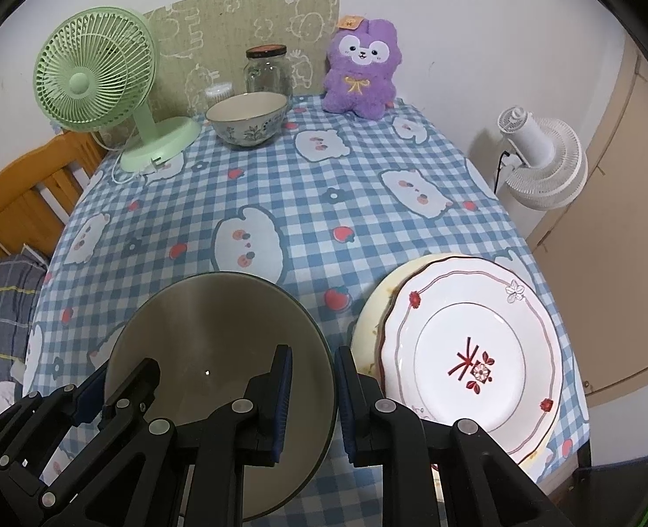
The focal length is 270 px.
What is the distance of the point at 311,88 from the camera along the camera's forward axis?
19.73 inches

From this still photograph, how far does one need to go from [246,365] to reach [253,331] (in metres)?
0.024

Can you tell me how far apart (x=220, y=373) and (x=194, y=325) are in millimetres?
34

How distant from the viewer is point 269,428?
0.219 feet

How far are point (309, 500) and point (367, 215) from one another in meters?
0.291

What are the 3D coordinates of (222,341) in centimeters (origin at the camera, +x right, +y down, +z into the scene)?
(-6.1, 4.7, 15.1)

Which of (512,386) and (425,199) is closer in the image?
(512,386)

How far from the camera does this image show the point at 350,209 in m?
0.313

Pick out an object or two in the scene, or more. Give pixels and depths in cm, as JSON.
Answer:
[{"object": "cream plate", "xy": [370, 327], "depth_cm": 18.7}, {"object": "checked tablecloth", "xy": [313, 195], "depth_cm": 32.6}]

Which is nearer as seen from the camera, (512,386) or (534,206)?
(512,386)

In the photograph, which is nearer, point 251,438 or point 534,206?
point 251,438

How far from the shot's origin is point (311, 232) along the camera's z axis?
0.292 m

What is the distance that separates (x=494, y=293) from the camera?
20.7cm

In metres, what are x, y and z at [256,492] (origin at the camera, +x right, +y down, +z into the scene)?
(-0.029, 0.102, 0.086)

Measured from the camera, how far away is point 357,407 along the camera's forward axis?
7.6 centimetres

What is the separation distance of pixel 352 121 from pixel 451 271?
36.3 cm

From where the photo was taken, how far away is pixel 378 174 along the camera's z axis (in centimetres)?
35.6

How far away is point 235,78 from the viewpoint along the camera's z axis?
442mm
